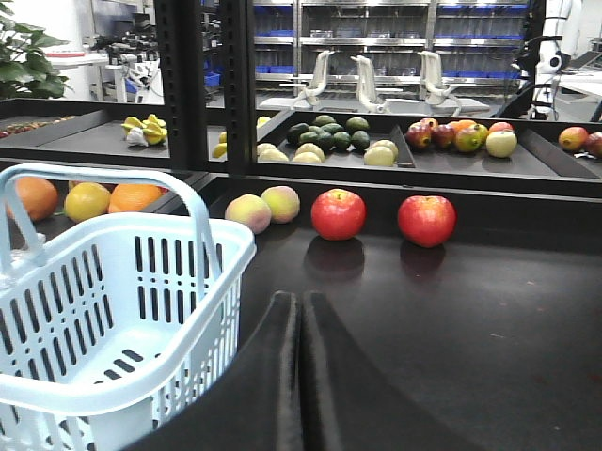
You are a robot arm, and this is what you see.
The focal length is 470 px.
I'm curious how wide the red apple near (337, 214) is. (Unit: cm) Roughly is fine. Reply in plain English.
I'd put it at 9 centimetres.
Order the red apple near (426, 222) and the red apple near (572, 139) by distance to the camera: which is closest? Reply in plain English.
The red apple near (426, 222), I think.
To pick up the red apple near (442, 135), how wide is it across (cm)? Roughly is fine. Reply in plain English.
Probably around 7 centimetres.
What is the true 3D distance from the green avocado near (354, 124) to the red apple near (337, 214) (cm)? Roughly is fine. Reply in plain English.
It's about 87 centimetres.
